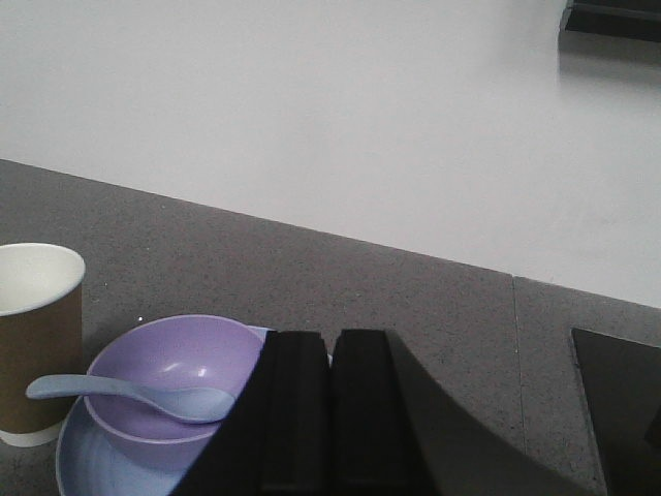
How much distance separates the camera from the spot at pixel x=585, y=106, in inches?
22.9in

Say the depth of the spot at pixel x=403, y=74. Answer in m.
0.623m

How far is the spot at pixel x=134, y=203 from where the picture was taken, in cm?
75.8cm

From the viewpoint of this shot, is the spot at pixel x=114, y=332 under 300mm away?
no

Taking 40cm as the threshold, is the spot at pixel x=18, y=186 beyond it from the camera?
yes

